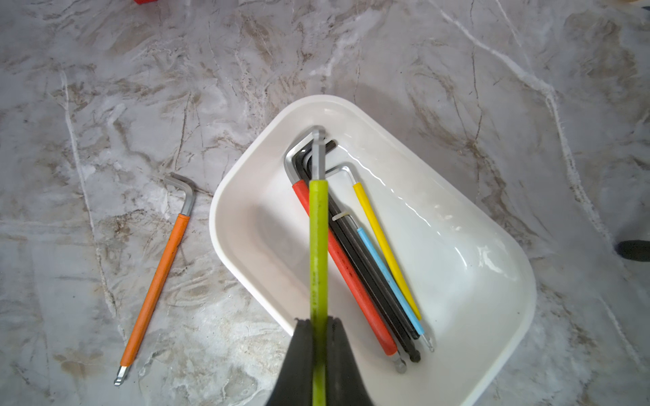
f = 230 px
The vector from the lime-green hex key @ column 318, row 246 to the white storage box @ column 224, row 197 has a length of 6 inches.
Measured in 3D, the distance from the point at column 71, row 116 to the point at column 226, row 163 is 8 inches.
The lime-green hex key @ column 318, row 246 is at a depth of 3 inches.
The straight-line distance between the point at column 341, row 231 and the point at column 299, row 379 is 7 inches.
